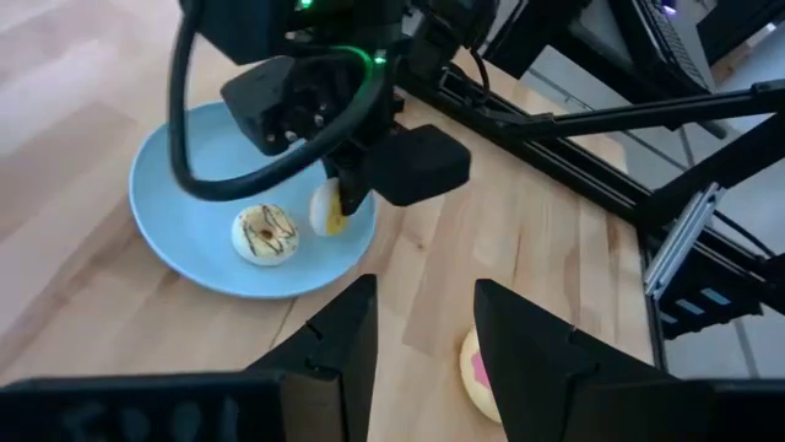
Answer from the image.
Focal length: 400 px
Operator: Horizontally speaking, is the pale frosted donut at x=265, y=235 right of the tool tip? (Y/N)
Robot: N
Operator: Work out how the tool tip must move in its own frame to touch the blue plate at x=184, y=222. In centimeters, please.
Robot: 16.6 cm left, 4.2 cm down, 17.6 cm forward
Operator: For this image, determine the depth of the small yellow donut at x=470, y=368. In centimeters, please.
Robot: about 30.3 cm
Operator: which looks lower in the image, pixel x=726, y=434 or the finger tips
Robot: pixel x=726, y=434
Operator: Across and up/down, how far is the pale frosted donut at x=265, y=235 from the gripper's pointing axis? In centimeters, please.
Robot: 10.7 cm left, 5.1 cm down
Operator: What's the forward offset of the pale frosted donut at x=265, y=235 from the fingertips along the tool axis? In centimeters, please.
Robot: about 17.5 cm
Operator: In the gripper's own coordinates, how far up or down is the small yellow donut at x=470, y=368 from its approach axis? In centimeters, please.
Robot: 15.1 cm down
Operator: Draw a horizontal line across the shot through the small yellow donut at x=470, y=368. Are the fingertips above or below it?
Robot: above
